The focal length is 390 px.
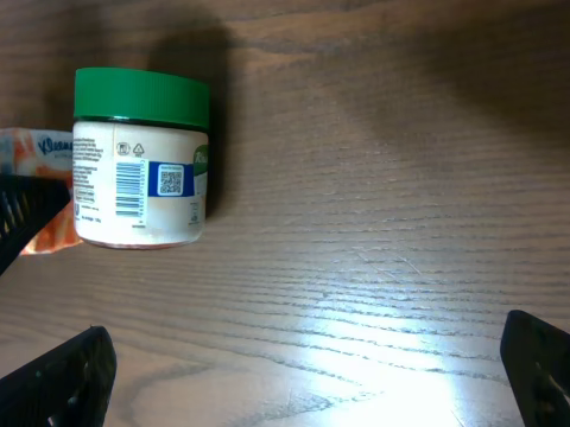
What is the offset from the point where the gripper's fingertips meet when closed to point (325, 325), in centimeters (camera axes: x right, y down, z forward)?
(2.0, 2.9, 12.2)

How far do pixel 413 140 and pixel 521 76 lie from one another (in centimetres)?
5.3

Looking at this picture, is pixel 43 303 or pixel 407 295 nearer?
pixel 407 295

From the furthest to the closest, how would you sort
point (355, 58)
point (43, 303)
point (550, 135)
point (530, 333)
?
point (43, 303), point (355, 58), point (550, 135), point (530, 333)

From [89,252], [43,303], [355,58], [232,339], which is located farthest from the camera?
[43,303]

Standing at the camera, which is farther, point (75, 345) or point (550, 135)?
point (550, 135)

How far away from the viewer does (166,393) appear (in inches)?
10.64

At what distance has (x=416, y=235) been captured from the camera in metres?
0.19

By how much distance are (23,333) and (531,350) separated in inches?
14.52

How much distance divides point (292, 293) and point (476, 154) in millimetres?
122

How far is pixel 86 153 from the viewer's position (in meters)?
0.18

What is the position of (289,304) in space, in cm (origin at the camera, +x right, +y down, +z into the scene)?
(0.3, 5.3, 22.5)

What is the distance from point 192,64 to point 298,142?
0.271ft

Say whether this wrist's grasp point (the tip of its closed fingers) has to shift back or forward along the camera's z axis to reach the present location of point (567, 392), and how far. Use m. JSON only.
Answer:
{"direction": "back", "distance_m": 0.023}

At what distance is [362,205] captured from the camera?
20.1cm

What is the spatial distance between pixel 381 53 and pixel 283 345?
17.0 cm

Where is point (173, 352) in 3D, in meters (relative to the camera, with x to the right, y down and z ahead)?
(-0.075, 0.095, 0.263)

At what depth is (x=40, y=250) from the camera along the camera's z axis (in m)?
0.23

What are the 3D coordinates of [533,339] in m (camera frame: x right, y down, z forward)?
(0.054, 0.027, 0.081)

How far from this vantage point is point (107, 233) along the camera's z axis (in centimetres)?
18.1

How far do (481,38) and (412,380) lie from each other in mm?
173

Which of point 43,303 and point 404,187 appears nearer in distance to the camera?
point 404,187

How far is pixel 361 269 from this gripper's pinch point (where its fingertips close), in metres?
0.12

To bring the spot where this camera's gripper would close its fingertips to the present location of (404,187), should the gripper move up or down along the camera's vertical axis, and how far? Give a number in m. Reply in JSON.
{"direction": "up", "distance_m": 0.047}

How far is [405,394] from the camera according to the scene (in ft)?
0.67

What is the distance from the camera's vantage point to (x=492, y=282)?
7.12 inches

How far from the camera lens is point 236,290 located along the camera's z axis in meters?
0.24
